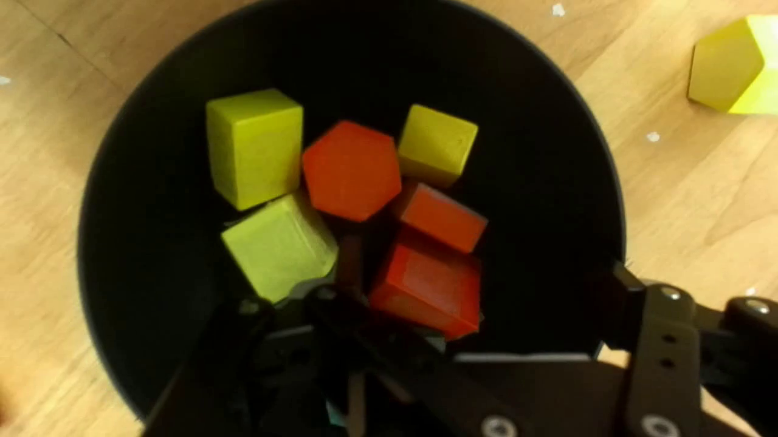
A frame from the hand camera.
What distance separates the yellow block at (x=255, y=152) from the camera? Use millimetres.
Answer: 152
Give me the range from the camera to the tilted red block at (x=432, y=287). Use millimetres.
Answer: 168
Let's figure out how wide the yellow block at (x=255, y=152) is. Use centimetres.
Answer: 3.3
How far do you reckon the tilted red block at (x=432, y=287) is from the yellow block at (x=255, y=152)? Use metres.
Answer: 0.080
